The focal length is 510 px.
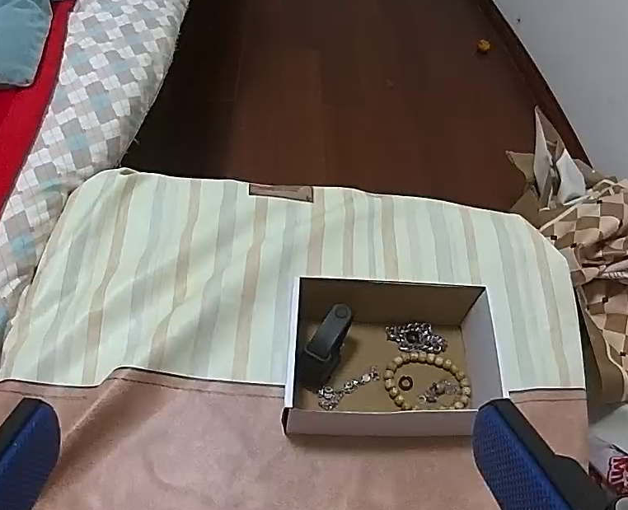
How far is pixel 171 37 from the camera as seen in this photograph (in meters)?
0.824

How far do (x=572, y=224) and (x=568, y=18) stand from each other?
84.2 centimetres

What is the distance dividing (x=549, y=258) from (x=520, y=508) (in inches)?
19.92

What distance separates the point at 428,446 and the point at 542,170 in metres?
0.762

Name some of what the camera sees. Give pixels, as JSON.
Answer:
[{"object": "small dark ring", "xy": [405, 381]}]

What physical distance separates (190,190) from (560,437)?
18.95 inches

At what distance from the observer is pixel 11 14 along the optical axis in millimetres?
606

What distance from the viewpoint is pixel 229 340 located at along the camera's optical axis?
1.516 ft

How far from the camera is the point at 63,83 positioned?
64.1cm

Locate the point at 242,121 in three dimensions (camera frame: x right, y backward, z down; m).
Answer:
(-0.190, -1.329, -0.363)

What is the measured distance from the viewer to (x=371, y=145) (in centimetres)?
131.1

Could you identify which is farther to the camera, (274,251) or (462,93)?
(462,93)

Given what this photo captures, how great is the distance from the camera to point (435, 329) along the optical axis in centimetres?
48.7

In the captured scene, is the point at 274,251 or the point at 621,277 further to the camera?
the point at 621,277

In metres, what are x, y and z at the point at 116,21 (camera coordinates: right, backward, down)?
(-0.332, -0.757, -0.405)

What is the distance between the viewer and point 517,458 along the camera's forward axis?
0.303 feet

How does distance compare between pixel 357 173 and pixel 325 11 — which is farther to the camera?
pixel 325 11

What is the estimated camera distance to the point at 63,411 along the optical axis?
39.8 centimetres
